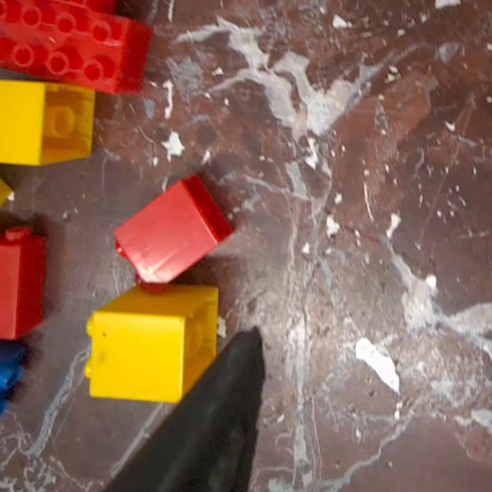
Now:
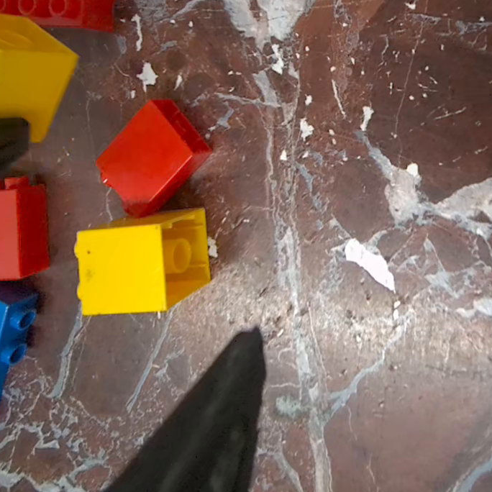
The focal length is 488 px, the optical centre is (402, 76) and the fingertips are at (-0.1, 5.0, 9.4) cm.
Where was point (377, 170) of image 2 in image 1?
[397, 276]
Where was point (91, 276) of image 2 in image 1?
[105, 359]
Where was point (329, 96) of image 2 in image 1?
[359, 198]
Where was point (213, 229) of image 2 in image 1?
[224, 310]
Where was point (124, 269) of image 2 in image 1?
[144, 359]
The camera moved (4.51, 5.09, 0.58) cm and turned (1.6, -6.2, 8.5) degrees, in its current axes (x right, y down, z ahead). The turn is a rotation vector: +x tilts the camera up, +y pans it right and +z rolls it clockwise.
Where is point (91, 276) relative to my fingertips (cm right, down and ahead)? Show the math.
Match in image 1: (105, 359)
Lens distortion: small
With the camera's turn undone = (105, 359) rotated by (-1.6, 6.2, -8.5) degrees = (212, 398)
Disparity in y = 398 - 276 = 122 px
Pixels from centre = 398 - 76 = 322 px
Depth = (focal length * move down - pixels from centre * move ahead) / disparity = (488 * 5.09 - 322 * 0.58) / 122 = (2483.92 - 186.76) / 122 = 2297.16 / 122 = 18.8 cm
Right of the camera ≈ -12.0 cm
Down from the camera ≈ 7.2 cm
From the fingertips = (right, down, depth) - fingertips = (-12.0, 7.2, 18.8) - (-0.1, 5.0, 9.4) = (-11.9, 2.2, 9.4) cm
Between the fingers? no
